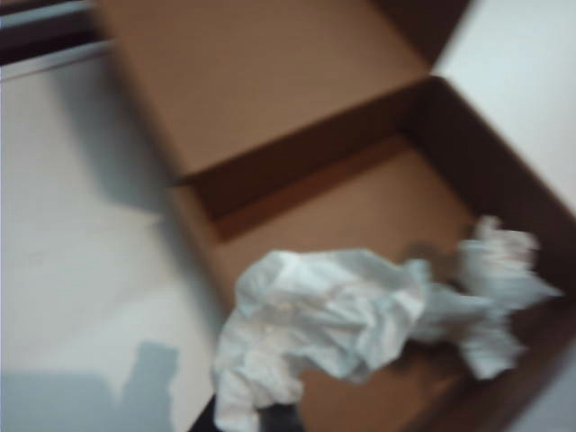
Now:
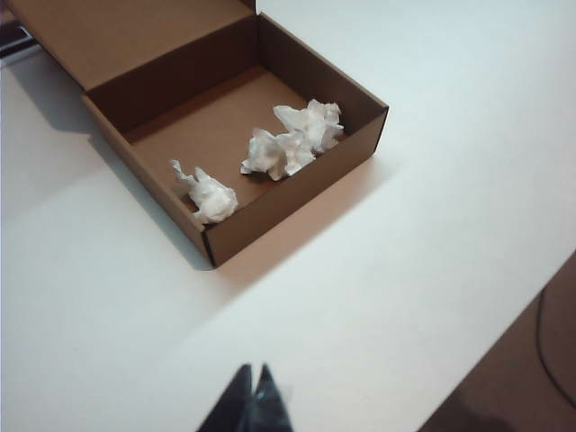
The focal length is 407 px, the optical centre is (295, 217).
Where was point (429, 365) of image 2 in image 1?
out of view
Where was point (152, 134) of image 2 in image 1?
[252, 229]
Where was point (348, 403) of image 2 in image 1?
out of view
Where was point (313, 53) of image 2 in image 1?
[519, 159]
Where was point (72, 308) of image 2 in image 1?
out of view
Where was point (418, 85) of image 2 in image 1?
out of view
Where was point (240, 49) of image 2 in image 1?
[389, 115]
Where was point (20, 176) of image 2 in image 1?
[43, 280]
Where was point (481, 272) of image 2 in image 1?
out of view
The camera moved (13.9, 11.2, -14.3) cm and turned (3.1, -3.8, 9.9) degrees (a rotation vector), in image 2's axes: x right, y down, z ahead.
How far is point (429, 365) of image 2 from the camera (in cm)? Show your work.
Same point in image 1: out of view, so can't triangulate
Depth ≈ 31.5 cm
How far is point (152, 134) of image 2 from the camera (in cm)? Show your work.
Same point in image 1: (252, 229)
Lens distortion: small
With the camera's turn undone = (252, 229) rotated by (-3.1, 3.8, -9.9) degrees = (284, 256)
Disparity in x = 284 − 152 = 132 px
Pixels from centre = 284 − 295 = -11 px
Depth = (focal length × move right − pixels from centre × move ahead) ÷ disparity = (407 × 13.9 − (-11) × (-14.3)) ÷ 132 = (5657.3 − 157.3) ÷ 132 = 5500 ÷ 132 = 41.7 cm
